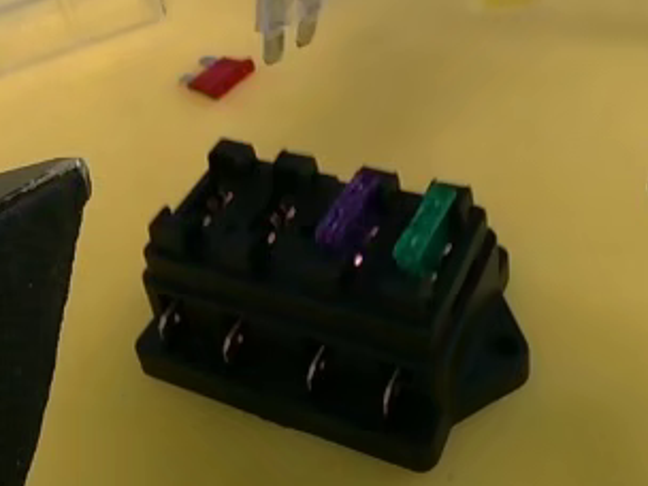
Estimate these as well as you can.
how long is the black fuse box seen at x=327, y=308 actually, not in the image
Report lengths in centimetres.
It measures roughly 7.5 centimetres.

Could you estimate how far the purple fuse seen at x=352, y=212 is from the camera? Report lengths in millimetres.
155 millimetres or so.

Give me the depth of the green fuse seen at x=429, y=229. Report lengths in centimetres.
Looks like 14.9 centimetres.

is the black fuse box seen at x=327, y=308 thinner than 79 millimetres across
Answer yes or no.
yes

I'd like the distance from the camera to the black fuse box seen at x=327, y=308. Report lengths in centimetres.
Close to 14.8 centimetres.

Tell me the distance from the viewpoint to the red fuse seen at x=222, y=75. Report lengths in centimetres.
Maybe 26.1 centimetres.

